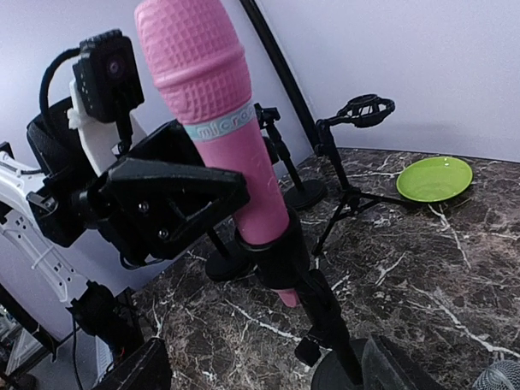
Question: What advance is still needed to bring the fingertips level with the tripod @ (x=351, y=115)? (Unit: cm) Say it as you would aloud.
Answer: Forty-one centimetres.

Question: fingers -> the pink microphone @ (x=194, y=55): lateral, vertical, depth? (Unit: cm) Say it as you would aloud.
Answer: Left: three centimetres / up: ten centimetres / forward: six centimetres.

Question: For alignment with the tripod @ (x=351, y=115), would you move the gripper left or right?
Answer: Right.

